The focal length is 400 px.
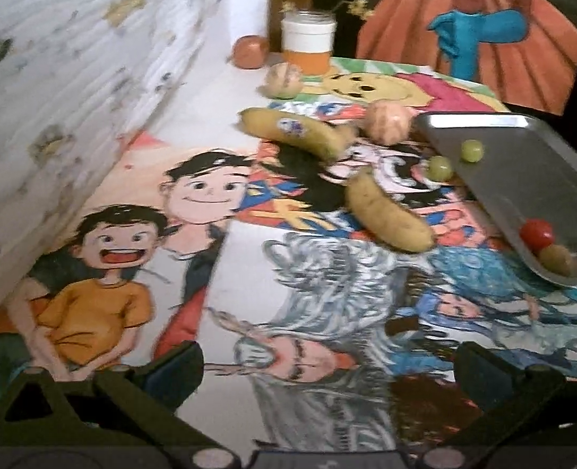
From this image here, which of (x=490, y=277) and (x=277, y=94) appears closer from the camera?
(x=490, y=277)

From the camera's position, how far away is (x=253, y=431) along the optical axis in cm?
16.8

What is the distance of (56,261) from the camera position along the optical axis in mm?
249

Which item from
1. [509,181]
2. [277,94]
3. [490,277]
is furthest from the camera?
[277,94]

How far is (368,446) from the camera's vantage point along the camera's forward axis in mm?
162

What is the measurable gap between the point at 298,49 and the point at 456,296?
0.484 m

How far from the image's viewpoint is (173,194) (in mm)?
333

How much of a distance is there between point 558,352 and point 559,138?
1.151 ft

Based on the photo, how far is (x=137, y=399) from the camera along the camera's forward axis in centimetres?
7.8

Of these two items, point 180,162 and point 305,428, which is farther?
point 180,162

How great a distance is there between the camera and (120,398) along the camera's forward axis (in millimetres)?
77

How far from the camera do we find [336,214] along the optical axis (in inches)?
12.28

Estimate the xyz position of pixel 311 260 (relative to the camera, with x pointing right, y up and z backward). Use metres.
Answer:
(0.016, -0.018, -0.266)

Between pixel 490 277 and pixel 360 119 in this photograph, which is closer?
pixel 490 277

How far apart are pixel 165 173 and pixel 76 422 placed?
0.316 metres

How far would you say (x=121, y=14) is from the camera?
0.261 metres

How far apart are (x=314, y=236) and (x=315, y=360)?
0.106m

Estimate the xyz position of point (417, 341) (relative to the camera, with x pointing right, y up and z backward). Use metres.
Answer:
(0.073, -0.061, -0.211)

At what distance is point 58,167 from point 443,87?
1.976 ft

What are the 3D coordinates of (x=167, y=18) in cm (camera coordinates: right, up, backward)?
(-13.7, 23.4, -37.1)

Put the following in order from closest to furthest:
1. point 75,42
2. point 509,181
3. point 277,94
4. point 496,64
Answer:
point 75,42 → point 509,181 → point 277,94 → point 496,64

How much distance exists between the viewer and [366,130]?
1.374 feet

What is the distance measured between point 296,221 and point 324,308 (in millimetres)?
85
